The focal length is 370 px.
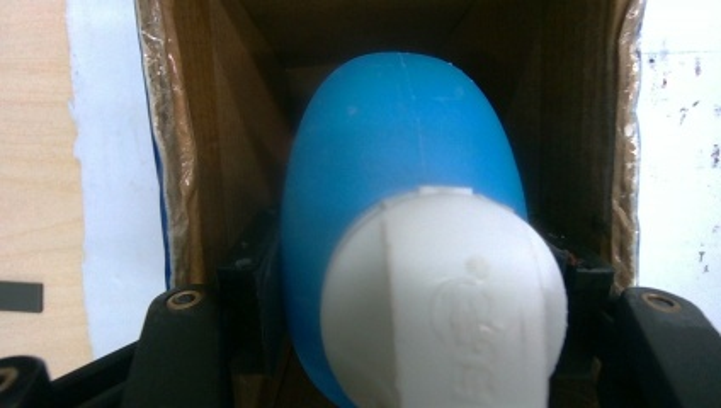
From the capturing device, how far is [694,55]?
0.787 feet

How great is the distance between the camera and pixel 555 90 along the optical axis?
9.5cm

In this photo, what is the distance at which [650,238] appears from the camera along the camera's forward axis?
0.249 metres

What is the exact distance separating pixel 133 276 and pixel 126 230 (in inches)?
1.25

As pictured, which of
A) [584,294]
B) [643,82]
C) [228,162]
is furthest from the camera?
[643,82]

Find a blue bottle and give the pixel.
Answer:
[400, 170]

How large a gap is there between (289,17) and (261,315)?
118mm

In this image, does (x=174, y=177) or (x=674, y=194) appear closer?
(x=174, y=177)

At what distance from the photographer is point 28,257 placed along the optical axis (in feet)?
0.832

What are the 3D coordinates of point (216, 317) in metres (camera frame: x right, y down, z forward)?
(-0.025, 0.019, 0.063)

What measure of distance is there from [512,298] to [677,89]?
0.281 m

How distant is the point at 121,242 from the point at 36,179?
0.072 metres

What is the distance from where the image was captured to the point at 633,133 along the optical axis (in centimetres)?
7.6

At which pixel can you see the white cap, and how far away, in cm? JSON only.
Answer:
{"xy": [442, 298], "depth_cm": 5.2}

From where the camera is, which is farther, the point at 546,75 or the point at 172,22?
the point at 546,75

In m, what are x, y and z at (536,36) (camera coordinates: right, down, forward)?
(0.049, -0.047, 0.102)

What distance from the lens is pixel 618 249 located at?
6.6 cm

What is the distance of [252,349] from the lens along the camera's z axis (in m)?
0.071

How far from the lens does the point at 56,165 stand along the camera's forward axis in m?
0.247
